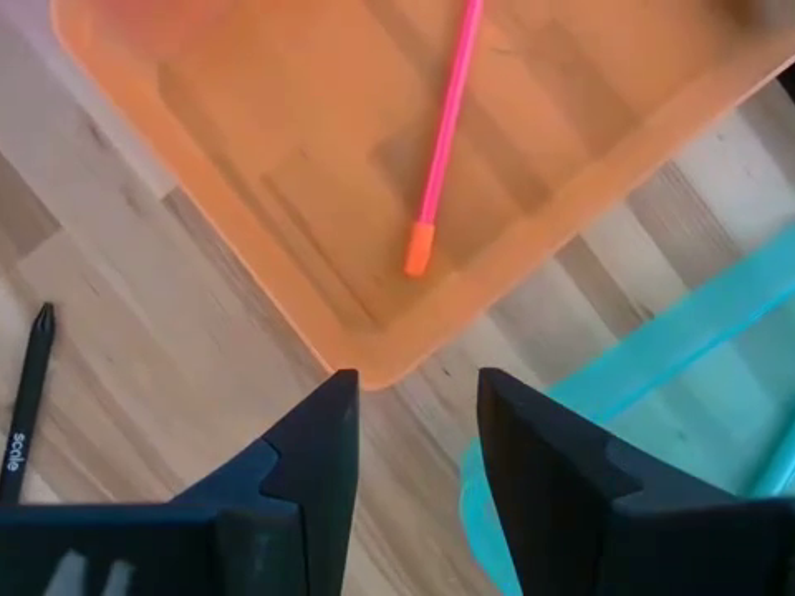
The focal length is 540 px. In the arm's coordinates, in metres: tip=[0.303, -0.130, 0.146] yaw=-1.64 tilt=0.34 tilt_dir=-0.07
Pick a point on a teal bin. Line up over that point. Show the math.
Teal bin: pixel (774, 338)
Spot straight below the gripper: (395, 329)
Gap right in the picture: about 0.194 m
Gap up in the picture: about -0.004 m
Picture right, in the arm's axes = (cos(yaw), sin(yaw)) = (cos(-1.64), sin(-1.64)) = (-0.069, -0.998)
Picture up, in the arm's axes = (-sin(yaw), cos(yaw)) = (0.998, -0.069)
Move = gap right * picture right + gap up * picture up = 0.194 * (-0.069, -0.998) + (-0.004) * (0.998, -0.069) = (-0.017, -0.193) m
New position = tip + move = (0.303, -0.130) + (-0.017, -0.193) = (0.286, -0.323) m
Length of the move = sqrt((-0.017)^2 + (-0.193)^2) = 0.194 m
Lined up before moving (within 0.02 m)? 0.194 >= 0.02, so no
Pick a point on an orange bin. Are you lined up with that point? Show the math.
Orange bin: pixel (277, 93)
Spot straight below the gripper: (395, 329)
Gap right in the picture: about -0.058 m
Gap up in the picture: about 0.114 m
Picture right, in the arm's axes = (cos(yaw), sin(yaw)) = (cos(-1.64), sin(-1.64)) = (-0.069, -0.998)
Picture up, in the arm's axes = (-sin(yaw), cos(yaw)) = (0.998, -0.069)
Move = gap right * picture right + gap up * picture up = -0.058 * (-0.069, -0.998) + 0.114 * (0.998, -0.069) = (0.118, 0.050) m
New position = tip + move = (0.303, -0.130) + (0.118, 0.050) = (0.421, -0.080) m
Length of the move = sqrt(0.118^2 + 0.050^2) = 0.128 m
Lined up (within 0.02 m)? 0.128 >= 0.02, so no
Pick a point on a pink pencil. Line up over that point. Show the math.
Pink pencil: pixel (421, 240)
Spot straight below the gripper: (395, 329)
Gap right in the picture: about 0.011 m
Gap up in the picture: about 0.043 m
Picture right, in the arm's axes = (cos(yaw), sin(yaw)) = (cos(-1.64), sin(-1.64)) = (-0.069, -0.998)
Picture up, in the arm's axes = (-sin(yaw), cos(yaw)) = (0.998, -0.069)
Move = gap right * picture right + gap up * picture up = 0.011 * (-0.069, -0.998) + 0.043 * (0.998, -0.069) = (0.042, -0.014) m
New position = tip + move = (0.303, -0.130) + (0.042, -0.014) = (0.345, -0.144) m
Length of the move = sqrt(0.042^2 + (-0.014)^2) = 0.044 m
Lined up before moving (within 0.02 m)? 0.044 >= 0.02, so no
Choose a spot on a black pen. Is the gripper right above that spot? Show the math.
Black pen: pixel (42, 336)
Spot straight below the gripper: (395, 329)
Gap right in the picture: about -0.171 m
Gap up in the picture: about -0.004 m
Picture right, in the arm's axes = (cos(yaw), sin(yaw)) = (cos(-1.64), sin(-1.64)) = (-0.069, -0.998)
Picture up, in the arm's axes = (-sin(yaw), cos(yaw)) = (0.998, -0.069)
Move = gap right * picture right + gap up * picture up = -0.171 * (-0.069, -0.998) + (-0.004) * (0.998, -0.069) = (0.008, 0.171) m
New position = tip + move = (0.303, -0.130) + (0.008, 0.171) = (0.311, 0.041) m
Length of the move = sqrt(0.008^2 + 0.171^2) = 0.171 m
Lined up (within 0.02 m)? 0.171 >= 0.02, so no
